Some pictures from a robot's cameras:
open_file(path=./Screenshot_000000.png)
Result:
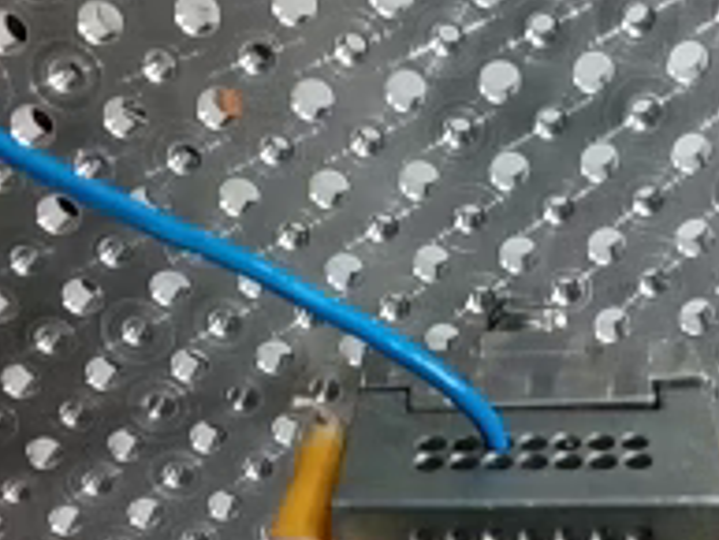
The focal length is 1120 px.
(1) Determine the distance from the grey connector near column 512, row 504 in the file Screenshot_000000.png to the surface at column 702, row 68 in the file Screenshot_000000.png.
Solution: 13.2 cm
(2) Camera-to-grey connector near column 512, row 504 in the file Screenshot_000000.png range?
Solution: 13.2 cm
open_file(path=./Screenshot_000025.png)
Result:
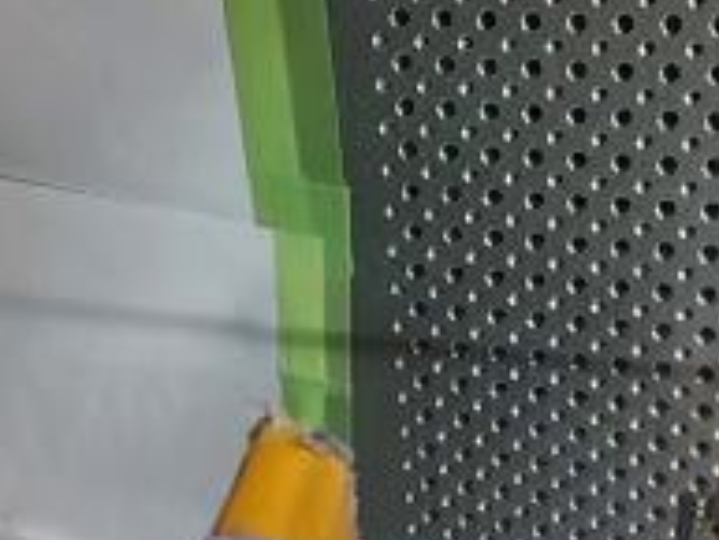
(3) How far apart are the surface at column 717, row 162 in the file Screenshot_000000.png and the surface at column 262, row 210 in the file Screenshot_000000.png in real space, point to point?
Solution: 10.1 cm
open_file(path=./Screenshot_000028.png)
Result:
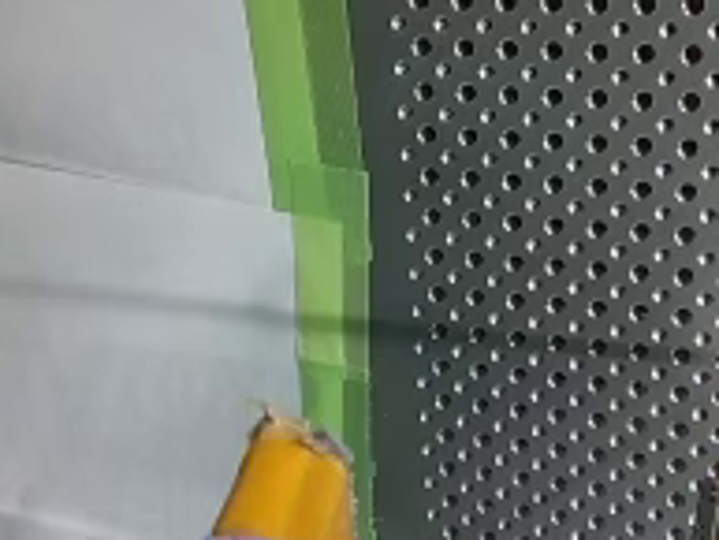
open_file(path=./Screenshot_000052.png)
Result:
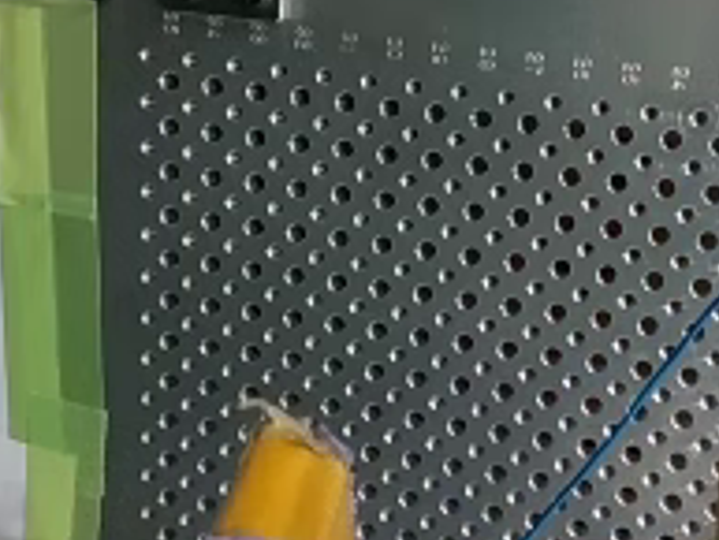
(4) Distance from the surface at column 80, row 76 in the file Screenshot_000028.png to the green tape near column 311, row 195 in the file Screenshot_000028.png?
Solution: 13.2 cm
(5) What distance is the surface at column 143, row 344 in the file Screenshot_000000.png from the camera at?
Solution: 27.2 cm
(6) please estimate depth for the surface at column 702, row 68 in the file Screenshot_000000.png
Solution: 22.9 cm
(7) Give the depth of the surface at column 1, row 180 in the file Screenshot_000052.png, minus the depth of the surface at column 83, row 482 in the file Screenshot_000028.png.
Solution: -16.6 cm
